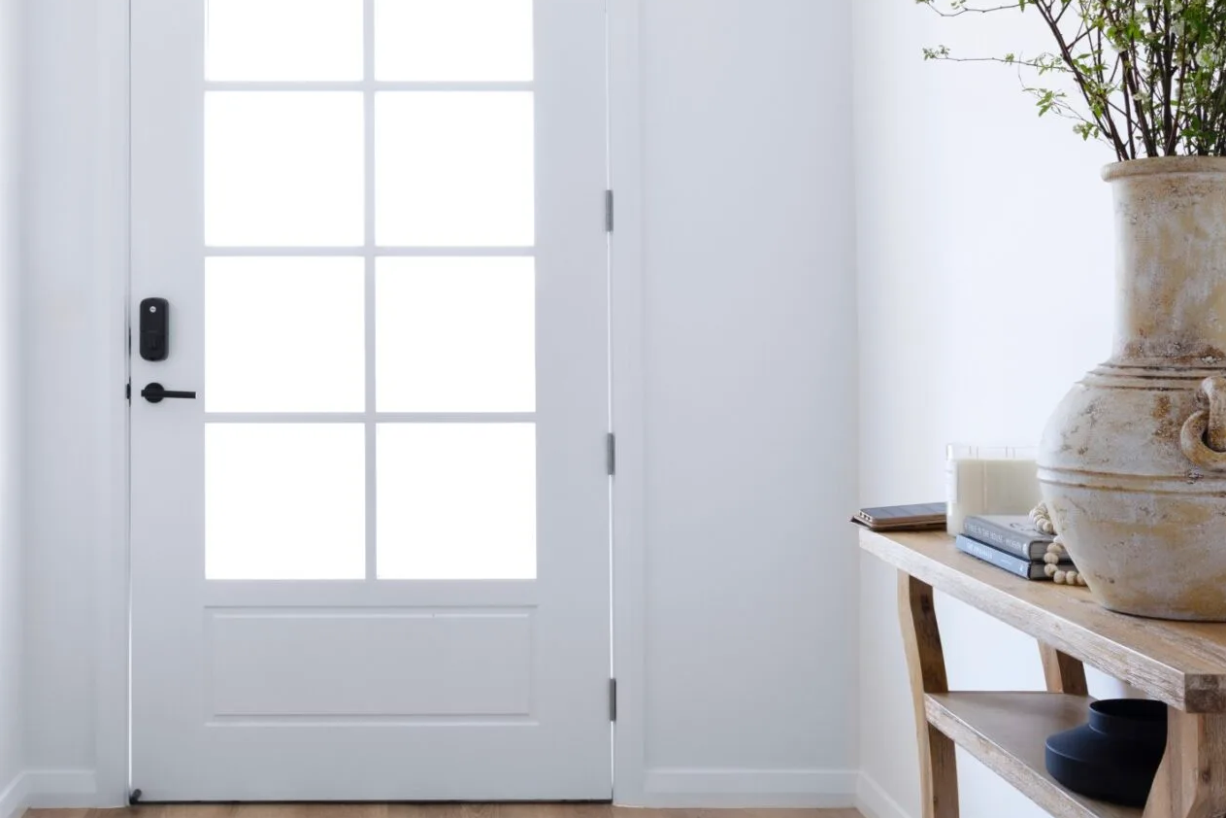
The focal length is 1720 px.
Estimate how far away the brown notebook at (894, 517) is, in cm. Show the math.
Opposite edges: (853, 519), (946, 517)
Real size ~ 14.5 cm
Size in the image = sqrt((946 - 853)**2 + (519 - 517)**2) = 93 px
Depth = focal length * real size / size in the image = 1720 * 14.5 / 93 = 268.2 cm
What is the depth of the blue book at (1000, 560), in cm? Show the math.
Opposite edges: (955, 545), (1046, 573)
Real size ~ 12.3 cm
Size in the image = sqrt((1046 - 955)**2 + (573 - 545)**2) = 95 px
Depth = focal length * real size / size in the image = 1720 * 12.3 / 95 = 222.7 cm
